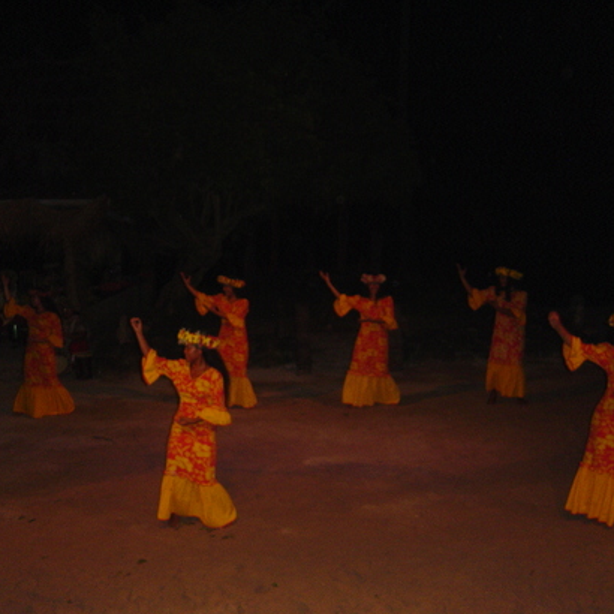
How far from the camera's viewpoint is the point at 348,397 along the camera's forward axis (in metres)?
9.80

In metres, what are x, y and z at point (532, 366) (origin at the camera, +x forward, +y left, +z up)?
(12.60, -3.65, -0.96)

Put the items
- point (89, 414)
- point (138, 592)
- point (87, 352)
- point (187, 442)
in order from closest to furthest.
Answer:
point (138, 592)
point (187, 442)
point (89, 414)
point (87, 352)

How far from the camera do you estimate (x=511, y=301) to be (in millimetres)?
9322

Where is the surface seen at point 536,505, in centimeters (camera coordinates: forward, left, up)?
(635, -188, -162)

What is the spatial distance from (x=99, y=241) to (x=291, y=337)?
4069 millimetres

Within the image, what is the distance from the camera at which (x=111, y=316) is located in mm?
15094

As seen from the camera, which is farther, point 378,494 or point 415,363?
point 415,363

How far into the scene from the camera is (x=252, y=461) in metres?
7.49

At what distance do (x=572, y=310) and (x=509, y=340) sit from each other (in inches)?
388

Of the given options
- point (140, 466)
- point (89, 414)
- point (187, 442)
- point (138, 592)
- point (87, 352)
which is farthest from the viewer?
point (87, 352)

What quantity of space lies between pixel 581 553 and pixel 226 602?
2513 millimetres

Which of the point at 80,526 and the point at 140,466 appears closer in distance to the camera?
the point at 80,526

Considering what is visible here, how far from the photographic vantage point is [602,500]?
592 centimetres

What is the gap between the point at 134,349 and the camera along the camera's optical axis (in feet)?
42.1

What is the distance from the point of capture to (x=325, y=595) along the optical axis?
470cm

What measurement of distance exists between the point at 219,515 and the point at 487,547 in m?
1.96

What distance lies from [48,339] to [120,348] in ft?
12.9

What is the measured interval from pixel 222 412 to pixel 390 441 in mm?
3220

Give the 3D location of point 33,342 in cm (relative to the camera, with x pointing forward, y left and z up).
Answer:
(904, 326, -42)

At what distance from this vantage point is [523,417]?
30.4ft

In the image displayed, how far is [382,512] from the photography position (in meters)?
6.16

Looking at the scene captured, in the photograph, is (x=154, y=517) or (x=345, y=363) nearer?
(x=154, y=517)
